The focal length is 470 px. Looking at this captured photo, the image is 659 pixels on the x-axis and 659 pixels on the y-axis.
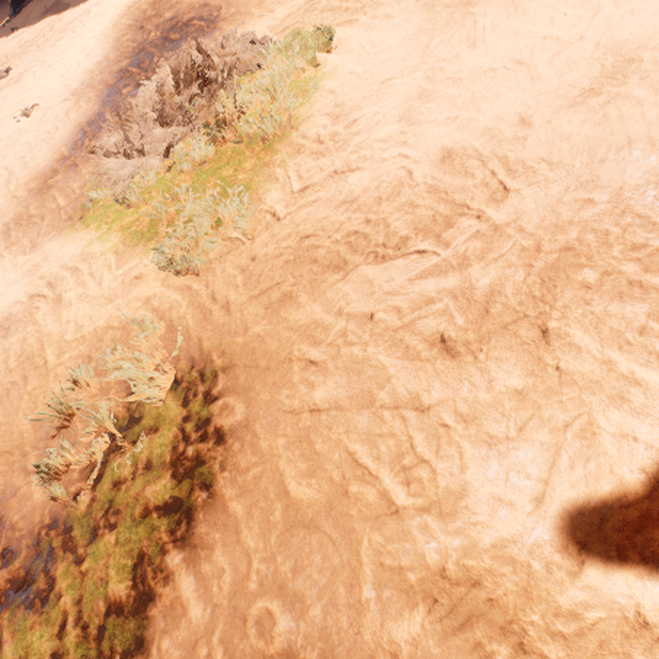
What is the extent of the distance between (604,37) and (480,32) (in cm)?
83

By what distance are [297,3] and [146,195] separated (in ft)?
8.40

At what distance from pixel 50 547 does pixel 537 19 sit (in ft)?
13.7

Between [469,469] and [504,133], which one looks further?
[504,133]

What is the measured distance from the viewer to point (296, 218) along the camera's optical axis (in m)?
2.96

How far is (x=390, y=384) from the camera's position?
2070 mm

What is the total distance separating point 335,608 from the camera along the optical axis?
173cm

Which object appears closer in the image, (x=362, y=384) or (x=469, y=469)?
(x=469, y=469)

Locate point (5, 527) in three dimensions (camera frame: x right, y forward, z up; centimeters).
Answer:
(-187, 276, -114)

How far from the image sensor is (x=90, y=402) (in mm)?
2942

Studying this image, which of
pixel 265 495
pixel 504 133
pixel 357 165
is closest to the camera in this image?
pixel 265 495

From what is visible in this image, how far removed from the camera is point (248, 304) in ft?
9.10

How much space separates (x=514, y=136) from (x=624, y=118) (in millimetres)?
514

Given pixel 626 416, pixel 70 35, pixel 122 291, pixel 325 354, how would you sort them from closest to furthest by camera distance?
pixel 626 416 → pixel 325 354 → pixel 122 291 → pixel 70 35

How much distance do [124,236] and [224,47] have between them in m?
1.98

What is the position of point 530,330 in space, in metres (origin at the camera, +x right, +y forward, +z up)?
(0.83, 1.90, -0.01)

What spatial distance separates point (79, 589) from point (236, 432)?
1045mm

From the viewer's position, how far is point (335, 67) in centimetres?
372

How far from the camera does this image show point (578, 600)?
1.42 m

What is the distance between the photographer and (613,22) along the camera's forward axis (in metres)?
2.58

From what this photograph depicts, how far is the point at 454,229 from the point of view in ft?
7.70

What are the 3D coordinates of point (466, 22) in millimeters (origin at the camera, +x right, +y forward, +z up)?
(963, 3200, 2150)

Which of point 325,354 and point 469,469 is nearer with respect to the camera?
point 469,469
